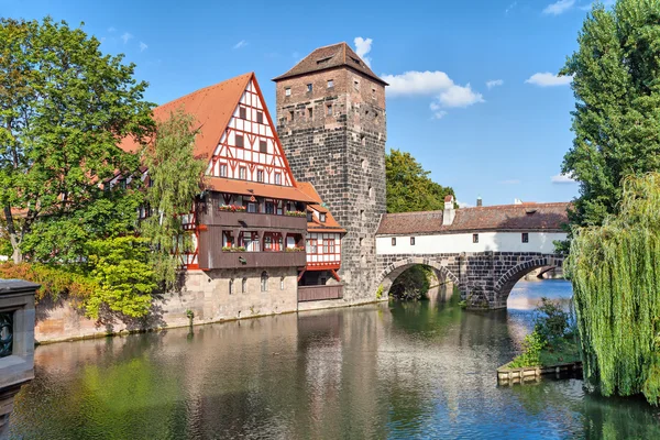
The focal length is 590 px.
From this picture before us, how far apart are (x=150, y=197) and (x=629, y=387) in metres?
22.8

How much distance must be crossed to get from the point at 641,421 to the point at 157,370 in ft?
48.7

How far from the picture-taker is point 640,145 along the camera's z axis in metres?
20.1

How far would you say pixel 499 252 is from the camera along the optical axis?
37.5 m

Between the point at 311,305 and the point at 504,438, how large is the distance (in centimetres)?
2668

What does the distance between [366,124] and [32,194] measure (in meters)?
25.0

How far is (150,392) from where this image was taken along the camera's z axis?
687 inches

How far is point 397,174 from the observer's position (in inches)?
2219

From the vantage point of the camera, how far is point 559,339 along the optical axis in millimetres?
21219

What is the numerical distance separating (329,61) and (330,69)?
113 centimetres

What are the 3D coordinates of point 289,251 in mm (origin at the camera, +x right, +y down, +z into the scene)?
(-2493, 1947, 36344)

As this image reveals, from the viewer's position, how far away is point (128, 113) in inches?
1093

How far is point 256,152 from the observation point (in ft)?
115

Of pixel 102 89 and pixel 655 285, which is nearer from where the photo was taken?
pixel 655 285

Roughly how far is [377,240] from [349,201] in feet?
13.8

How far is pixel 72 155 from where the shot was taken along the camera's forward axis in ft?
82.4

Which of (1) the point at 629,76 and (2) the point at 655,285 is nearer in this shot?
(2) the point at 655,285

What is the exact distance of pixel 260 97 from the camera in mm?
35188

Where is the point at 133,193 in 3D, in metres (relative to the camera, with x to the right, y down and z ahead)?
(-9.48, -1.30, 28.25)

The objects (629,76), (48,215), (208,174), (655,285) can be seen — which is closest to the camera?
(655,285)

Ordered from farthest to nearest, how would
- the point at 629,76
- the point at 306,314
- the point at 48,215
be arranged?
the point at 306,314, the point at 48,215, the point at 629,76

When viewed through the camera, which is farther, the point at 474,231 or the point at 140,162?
the point at 474,231

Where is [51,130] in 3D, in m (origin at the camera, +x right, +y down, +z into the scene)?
(-12.00, -3.86, 25.19)
